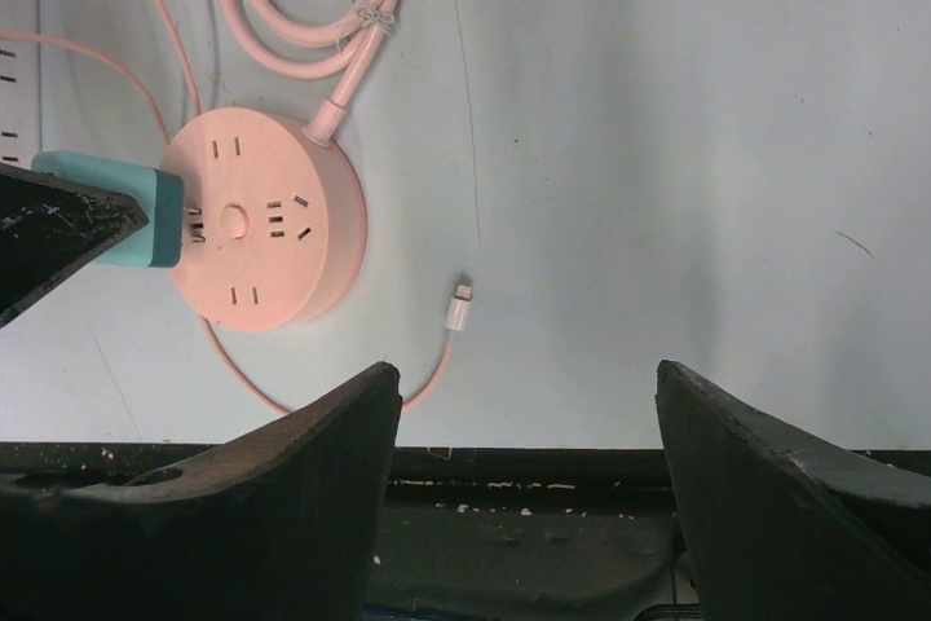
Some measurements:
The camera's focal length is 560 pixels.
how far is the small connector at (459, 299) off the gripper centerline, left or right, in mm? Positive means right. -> -31
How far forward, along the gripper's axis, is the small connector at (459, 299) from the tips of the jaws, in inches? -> 3.1
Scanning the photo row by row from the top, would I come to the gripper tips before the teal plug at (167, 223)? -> no
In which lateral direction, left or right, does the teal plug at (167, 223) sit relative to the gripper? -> left
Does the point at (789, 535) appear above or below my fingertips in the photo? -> below
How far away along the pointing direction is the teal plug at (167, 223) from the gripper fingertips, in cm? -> 9.7
